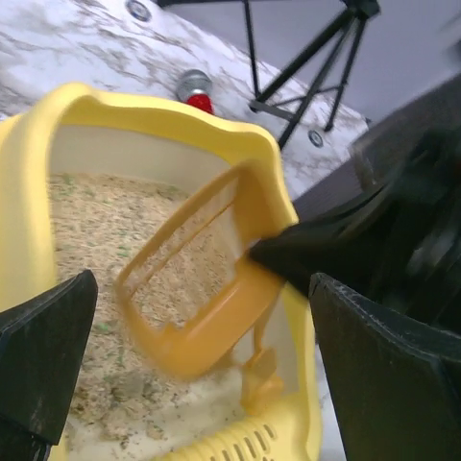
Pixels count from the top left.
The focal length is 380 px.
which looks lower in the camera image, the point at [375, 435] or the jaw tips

The point at [375, 435].

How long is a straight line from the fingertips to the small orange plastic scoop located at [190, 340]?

Approximately 8.1 cm.

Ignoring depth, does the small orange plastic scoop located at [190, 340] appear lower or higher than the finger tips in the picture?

Lower.

